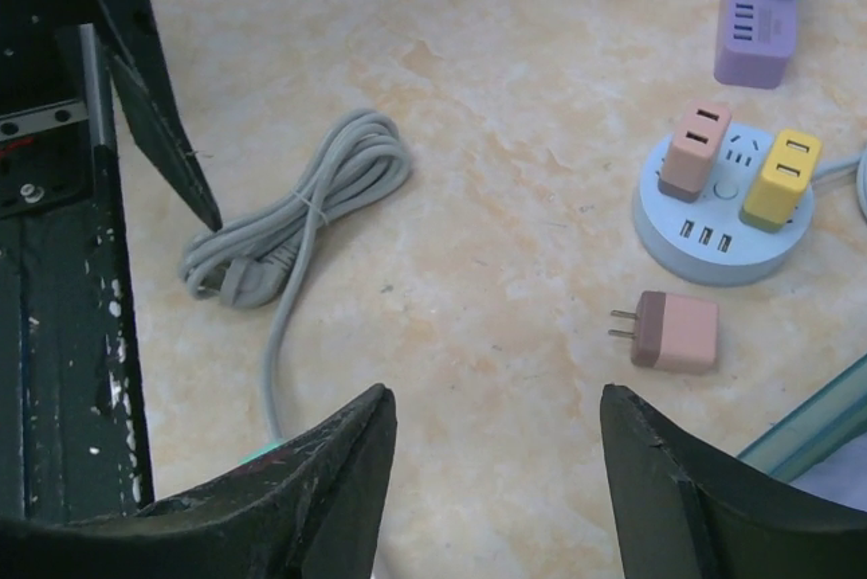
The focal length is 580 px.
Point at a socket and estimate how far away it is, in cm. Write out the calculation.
Location: (756, 42)
Edge pixels: (716, 37), (795, 42)
Size in the image = √((795 - 716)² + (42 - 37)²) = 79 px
True size ≈ 5.5 cm
Distance = focal length · true size / size in the image = 580 · 5.5 / 79 = 40.4 cm
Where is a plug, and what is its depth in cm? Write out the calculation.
Location: (673, 335)
Edge pixels: (660, 369), (667, 293)
Size in the image = √((667 - 660)² + (369 - 293)²) = 76 px
True size ≈ 4.5 cm
Distance = focal length · true size / size in the image = 580 · 4.5 / 76 = 34.3 cm
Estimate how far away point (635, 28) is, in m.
0.461
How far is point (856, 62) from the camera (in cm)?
43.7
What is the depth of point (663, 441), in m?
0.104
